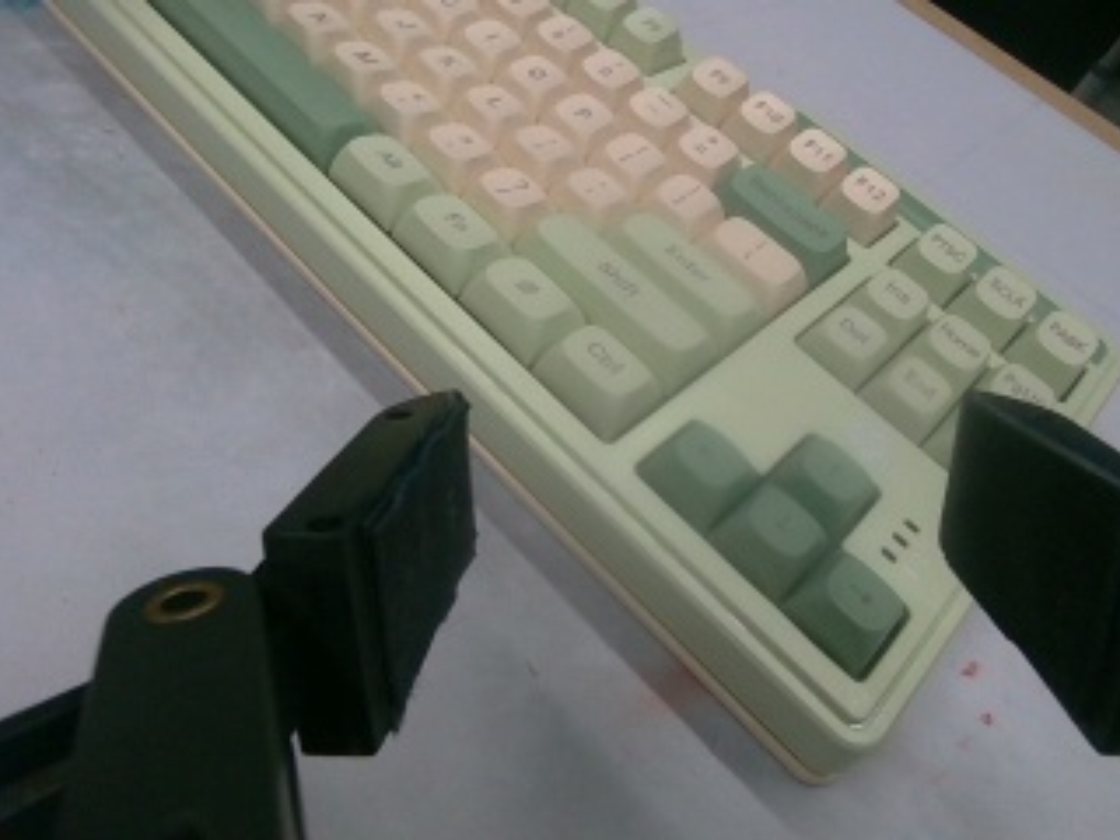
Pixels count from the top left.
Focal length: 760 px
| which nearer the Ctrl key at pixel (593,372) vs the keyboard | The Ctrl key. |
